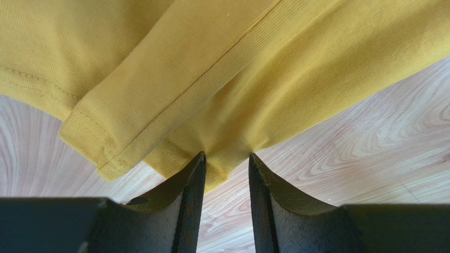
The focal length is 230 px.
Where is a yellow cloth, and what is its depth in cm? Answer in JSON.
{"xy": [174, 78], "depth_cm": 9.9}
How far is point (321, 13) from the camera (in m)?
0.090
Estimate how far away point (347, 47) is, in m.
0.099
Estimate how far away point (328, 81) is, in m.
0.109
